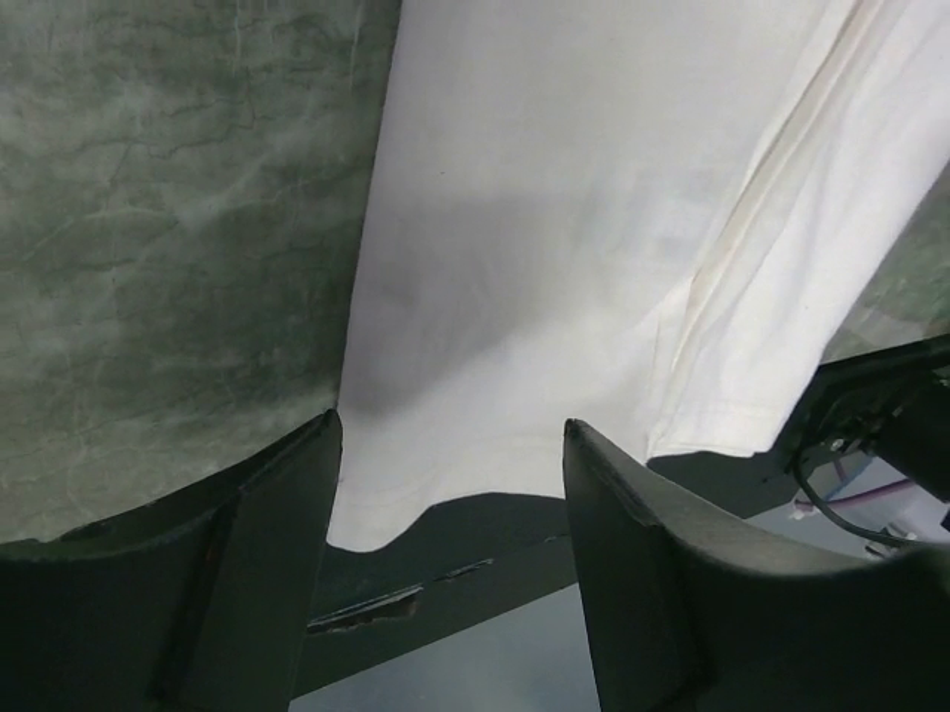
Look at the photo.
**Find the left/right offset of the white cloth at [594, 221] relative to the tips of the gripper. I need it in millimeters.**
right 43 millimeters

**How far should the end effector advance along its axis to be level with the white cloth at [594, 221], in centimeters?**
6.7 centimeters

